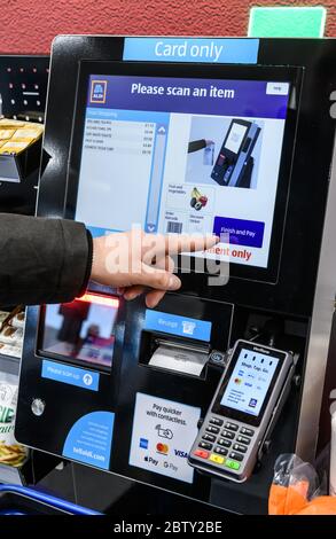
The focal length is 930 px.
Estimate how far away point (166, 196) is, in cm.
136.4
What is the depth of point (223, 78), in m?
1.323
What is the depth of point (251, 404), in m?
1.271
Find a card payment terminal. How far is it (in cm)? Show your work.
Location: (242, 411)
Endpoints: (215, 473), (271, 348)
Span in pixels = √((271 - 215)² + (473 - 348)²) = 137 px
Real span ≈ 18.8 cm
Distance from the camera = focal length × real span / span in pixels = 930 × 18.8 / 137 = 127.6 cm
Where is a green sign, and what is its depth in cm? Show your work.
Location: (287, 22)
Endpoints: (249, 23), (325, 21)
Span in pixels = √((325 - 249)² + (23 - 21)²) = 76 px
Real span ≈ 11.8 cm
Distance from the camera = focal length × real span / span in pixels = 930 × 11.8 / 76 = 144.4 cm
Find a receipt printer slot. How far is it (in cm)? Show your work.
Location: (173, 354)
Endpoints: (141, 346), (205, 362)
Span in pixels = √((205 - 141)² + (362 - 346)²) = 66 px
Real span ≈ 9.9 cm
Distance from the camera = focal length × real span / span in pixels = 930 × 9.9 / 66 = 139.5 cm
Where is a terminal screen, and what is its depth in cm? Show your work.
Location: (185, 159)
Endpoints: (84, 139), (276, 178)
Span in pixels = √((276 - 84)² + (178 - 139)²) = 196 px
Real span ≈ 28.6 cm
Distance from the camera = focal length × real span / span in pixels = 930 × 28.6 / 196 = 135.7 cm
